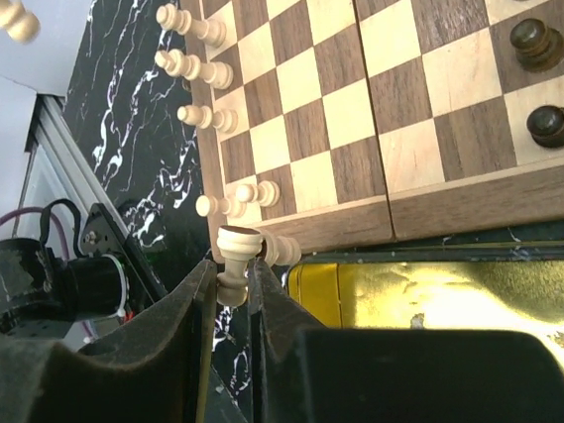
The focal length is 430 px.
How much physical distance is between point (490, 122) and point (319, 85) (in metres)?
0.094

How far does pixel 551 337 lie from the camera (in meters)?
0.195

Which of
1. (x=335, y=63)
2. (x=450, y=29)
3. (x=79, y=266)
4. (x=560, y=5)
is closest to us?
(x=560, y=5)

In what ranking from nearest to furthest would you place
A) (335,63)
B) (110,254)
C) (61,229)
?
(335,63)
(110,254)
(61,229)

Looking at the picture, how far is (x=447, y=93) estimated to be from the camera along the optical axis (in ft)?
0.658

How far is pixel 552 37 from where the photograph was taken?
164mm

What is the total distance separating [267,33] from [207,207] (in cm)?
11.6

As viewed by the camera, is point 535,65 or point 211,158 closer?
point 535,65

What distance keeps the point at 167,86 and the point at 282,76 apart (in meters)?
0.164

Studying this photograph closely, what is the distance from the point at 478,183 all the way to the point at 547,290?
0.056 meters

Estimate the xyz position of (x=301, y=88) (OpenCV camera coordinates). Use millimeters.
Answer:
(11, -72, 255)

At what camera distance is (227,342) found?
1.116 feet

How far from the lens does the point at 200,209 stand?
271 mm

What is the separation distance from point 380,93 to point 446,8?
0.152ft

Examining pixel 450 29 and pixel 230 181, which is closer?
pixel 450 29

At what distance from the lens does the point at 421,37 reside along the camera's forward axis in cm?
20.8

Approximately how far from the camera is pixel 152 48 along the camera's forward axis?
0.402 metres

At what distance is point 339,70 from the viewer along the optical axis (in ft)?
0.780

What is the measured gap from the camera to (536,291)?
19.8cm

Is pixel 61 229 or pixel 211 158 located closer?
pixel 211 158

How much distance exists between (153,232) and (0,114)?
34.1cm

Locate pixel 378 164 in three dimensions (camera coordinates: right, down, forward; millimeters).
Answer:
(49, -24, 224)

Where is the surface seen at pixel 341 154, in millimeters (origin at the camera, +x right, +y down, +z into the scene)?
(32, -31, 238)
